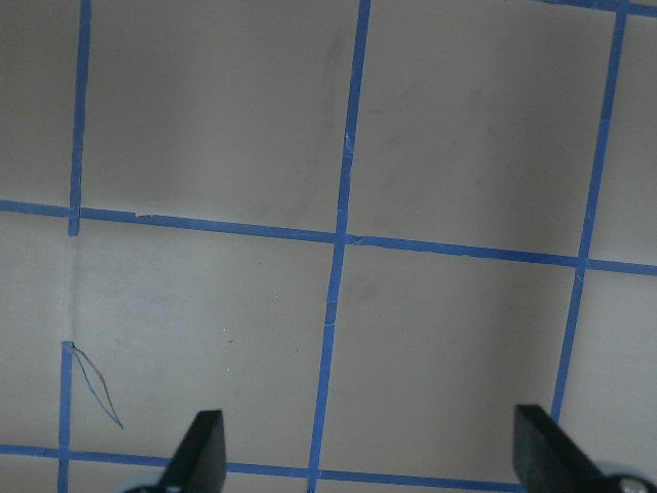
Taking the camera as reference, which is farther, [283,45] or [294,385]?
[294,385]

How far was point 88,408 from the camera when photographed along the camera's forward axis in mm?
464

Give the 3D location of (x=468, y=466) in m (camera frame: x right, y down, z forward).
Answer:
(0.141, 0.226, 0.489)

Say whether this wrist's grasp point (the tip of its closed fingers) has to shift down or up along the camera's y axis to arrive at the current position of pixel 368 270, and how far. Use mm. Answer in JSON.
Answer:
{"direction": "up", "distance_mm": 35}

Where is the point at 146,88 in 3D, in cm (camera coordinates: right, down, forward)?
(-16.5, -14.2, 42.8)

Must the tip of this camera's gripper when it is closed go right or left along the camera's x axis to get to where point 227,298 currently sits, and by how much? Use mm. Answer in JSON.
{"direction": "left", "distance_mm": 110}

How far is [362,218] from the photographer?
17.79 inches

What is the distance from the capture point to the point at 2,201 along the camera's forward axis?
1.429ft

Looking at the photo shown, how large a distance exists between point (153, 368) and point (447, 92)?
0.381 m

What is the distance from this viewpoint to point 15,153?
16.95 inches

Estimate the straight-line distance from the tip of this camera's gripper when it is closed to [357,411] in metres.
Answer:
0.334

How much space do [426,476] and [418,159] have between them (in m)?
0.319

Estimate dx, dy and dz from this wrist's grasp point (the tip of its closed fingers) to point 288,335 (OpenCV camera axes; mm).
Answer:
(-52, 28, 303)

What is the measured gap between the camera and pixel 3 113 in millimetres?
425

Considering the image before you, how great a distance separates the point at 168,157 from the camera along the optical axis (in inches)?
17.19

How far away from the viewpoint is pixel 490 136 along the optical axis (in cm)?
44.7

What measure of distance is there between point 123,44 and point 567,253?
45.5 cm

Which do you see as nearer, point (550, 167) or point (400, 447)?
point (550, 167)

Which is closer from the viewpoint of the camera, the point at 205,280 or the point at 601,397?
the point at 205,280

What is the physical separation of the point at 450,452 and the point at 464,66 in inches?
14.89

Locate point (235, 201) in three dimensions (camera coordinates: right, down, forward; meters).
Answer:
(-0.089, -0.042, 0.445)

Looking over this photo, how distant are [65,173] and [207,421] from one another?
381 millimetres

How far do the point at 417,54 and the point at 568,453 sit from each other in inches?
15.39

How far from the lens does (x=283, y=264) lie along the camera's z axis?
1.490ft

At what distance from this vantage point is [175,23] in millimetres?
422
